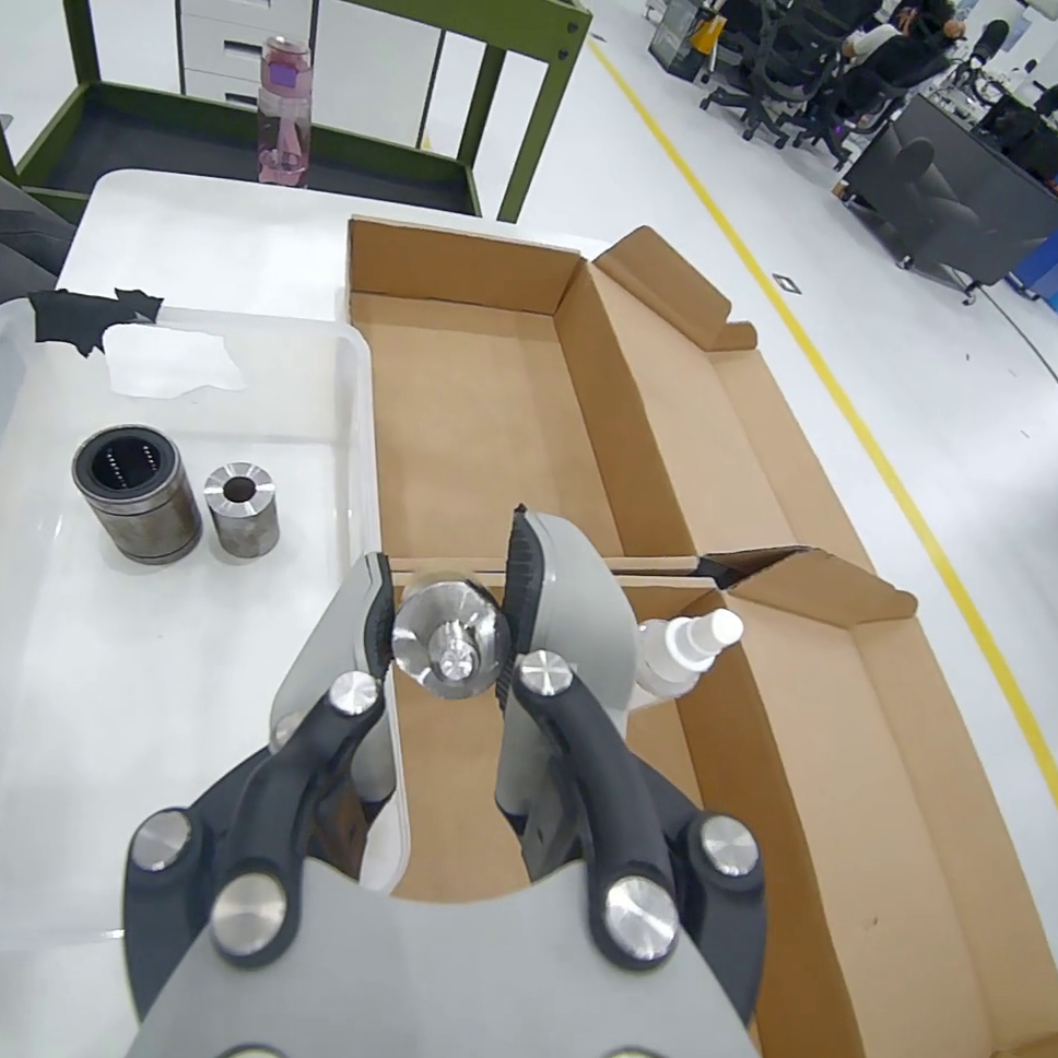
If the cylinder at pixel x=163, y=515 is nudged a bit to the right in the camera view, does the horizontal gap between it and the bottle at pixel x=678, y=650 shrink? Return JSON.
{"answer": "yes"}
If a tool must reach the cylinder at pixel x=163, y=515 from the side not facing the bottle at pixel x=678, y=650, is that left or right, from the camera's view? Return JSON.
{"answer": "left"}
